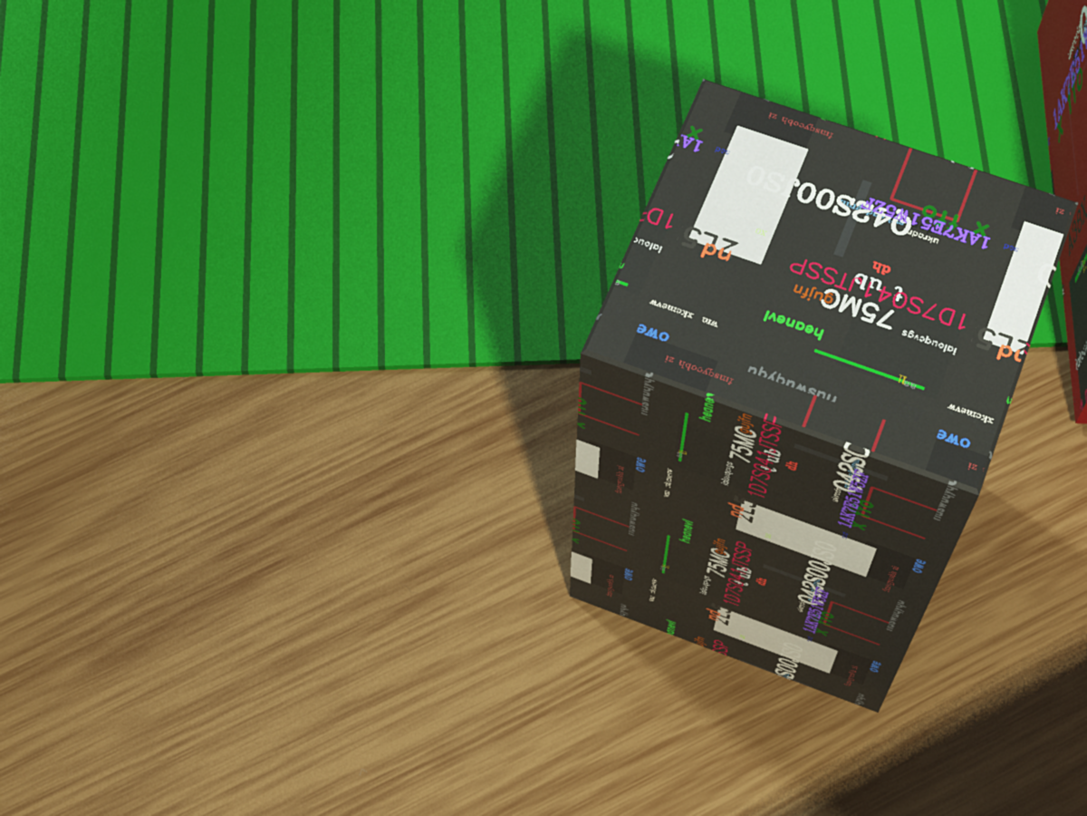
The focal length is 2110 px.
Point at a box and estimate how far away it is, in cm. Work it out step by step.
Position in the image: (802, 388)
Edge pixels: (593, 326), (990, 461)
Span in pixels = √((990 − 593)² + (461 − 326)²) = 419 px
True span ≈ 7.9 cm
Depth = focal length × true span / span in pixels = 2110 × 7.9 / 419 = 39.8 cm
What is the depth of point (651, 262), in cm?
41.0
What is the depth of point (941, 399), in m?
0.397
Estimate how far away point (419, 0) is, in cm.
59.3
